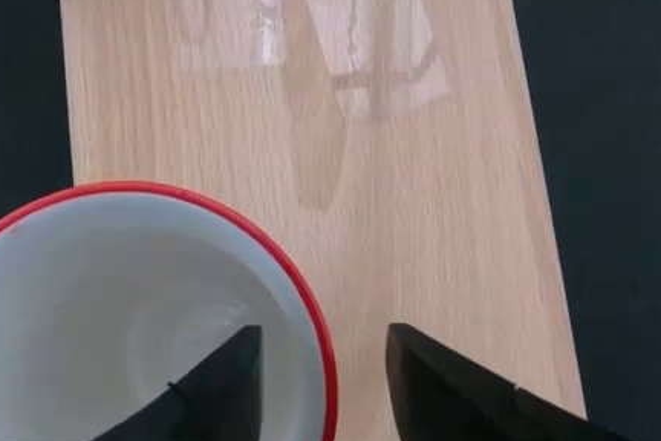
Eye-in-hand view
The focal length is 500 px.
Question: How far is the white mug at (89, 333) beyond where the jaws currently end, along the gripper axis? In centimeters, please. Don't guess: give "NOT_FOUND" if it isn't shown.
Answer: Approximately 2.5 cm.

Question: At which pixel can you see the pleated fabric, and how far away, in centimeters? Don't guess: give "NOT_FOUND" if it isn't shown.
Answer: NOT_FOUND

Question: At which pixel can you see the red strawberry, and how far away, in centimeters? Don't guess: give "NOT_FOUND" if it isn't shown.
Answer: NOT_FOUND

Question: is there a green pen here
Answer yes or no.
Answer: No.

